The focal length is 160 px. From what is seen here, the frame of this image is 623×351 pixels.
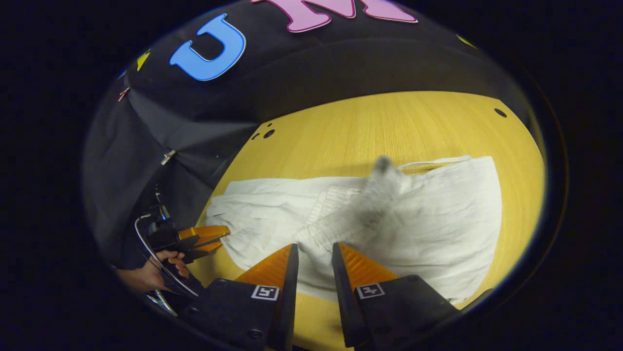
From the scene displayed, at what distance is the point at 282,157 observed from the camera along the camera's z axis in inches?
18.41

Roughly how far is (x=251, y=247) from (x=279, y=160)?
0.29 meters

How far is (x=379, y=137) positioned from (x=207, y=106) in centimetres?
71.3

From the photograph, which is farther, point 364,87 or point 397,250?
point 364,87

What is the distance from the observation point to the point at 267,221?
12.01 inches

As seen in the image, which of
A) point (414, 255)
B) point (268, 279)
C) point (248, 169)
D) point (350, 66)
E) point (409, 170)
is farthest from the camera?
point (248, 169)

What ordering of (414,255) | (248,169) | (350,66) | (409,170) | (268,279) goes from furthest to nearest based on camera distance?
(248,169), (350,66), (409,170), (414,255), (268,279)

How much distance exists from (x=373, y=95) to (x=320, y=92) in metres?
0.20

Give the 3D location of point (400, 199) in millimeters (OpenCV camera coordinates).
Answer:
(133, 34, 207)

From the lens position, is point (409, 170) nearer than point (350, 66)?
Yes

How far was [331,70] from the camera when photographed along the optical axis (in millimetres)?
381

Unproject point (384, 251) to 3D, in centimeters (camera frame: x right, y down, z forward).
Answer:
(9.8, 11.1, 17.4)

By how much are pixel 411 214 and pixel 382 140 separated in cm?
22.2

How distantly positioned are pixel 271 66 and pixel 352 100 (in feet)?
1.10

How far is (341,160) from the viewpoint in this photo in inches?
13.80

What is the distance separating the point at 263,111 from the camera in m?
0.60

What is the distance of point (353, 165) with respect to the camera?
32.6 cm

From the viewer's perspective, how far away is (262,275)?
86 mm

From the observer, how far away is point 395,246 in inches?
6.72

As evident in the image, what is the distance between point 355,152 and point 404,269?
11.48 inches

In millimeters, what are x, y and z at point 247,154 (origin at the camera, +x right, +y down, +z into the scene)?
(-270, -119, 605)

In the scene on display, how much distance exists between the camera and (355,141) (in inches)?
14.84
